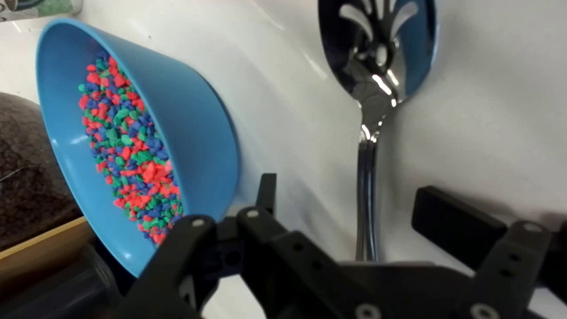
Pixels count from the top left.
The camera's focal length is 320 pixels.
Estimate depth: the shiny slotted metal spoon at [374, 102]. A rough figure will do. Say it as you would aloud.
Fourteen centimetres
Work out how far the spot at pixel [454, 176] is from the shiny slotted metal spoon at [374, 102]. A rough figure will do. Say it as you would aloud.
Five centimetres
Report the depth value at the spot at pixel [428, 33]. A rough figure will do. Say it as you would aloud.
Twelve centimetres
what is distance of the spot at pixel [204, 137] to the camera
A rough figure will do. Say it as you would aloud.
Eighteen centimetres
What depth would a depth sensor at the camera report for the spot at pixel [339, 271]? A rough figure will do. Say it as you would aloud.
Eight centimetres
